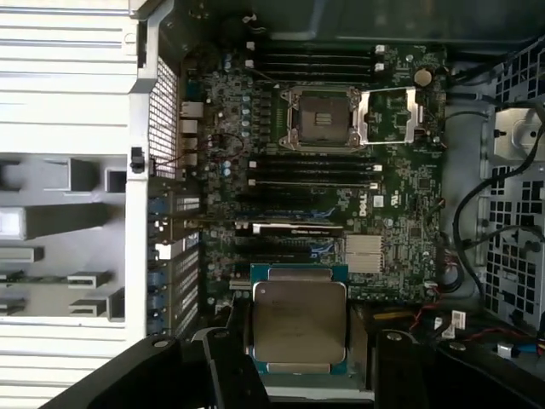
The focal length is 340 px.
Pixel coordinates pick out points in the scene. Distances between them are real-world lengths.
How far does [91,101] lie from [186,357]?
1.370ft

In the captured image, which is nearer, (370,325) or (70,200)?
(370,325)

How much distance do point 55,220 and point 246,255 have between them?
0.661 ft

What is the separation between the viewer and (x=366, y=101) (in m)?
0.384

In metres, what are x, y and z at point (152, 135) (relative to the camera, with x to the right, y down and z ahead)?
(-0.104, -0.063, 0.289)

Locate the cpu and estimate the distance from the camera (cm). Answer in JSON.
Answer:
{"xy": [298, 319], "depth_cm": 15.6}

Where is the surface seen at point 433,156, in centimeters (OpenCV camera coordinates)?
(19.0, -6.2, 39.8)

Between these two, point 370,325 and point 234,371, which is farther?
point 370,325

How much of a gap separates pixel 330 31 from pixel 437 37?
0.403ft

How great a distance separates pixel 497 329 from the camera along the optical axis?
35.0 cm

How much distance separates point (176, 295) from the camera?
315mm

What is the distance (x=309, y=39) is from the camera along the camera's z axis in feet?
1.281

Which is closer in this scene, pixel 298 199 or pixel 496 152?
pixel 496 152

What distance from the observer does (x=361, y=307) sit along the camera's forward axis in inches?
5.98

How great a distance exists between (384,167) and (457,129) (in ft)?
0.350

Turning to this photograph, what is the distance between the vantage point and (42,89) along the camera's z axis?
42.2cm

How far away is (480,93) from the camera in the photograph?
409 millimetres

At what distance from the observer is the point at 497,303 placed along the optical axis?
1.262 feet
